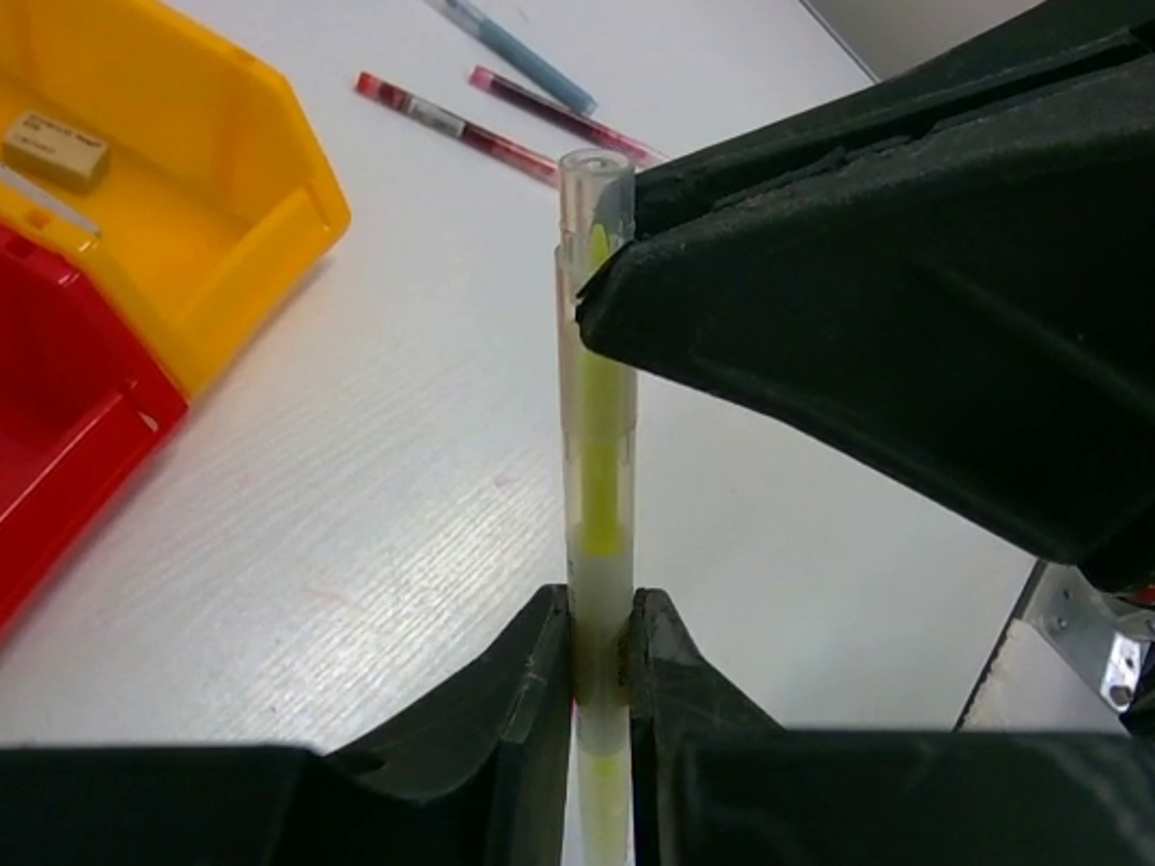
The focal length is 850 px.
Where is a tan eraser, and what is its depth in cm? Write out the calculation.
Pixel: (50, 149)
Edge pixels: (46, 178), (65, 125)
Size in pixels = √((65 − 46)² + (178 − 125)²) = 56 px
Actual size ≈ 2.4 cm
Depth = focal length × actual size ÷ size in pixels = 850 × 2.4 ÷ 56 = 36.4 cm
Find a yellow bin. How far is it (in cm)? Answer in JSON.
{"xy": [218, 203], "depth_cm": 36.9}
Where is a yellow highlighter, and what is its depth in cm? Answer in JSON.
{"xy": [595, 177], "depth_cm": 8.4}
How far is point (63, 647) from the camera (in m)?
0.287
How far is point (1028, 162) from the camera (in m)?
0.079
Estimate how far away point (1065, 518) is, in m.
0.112
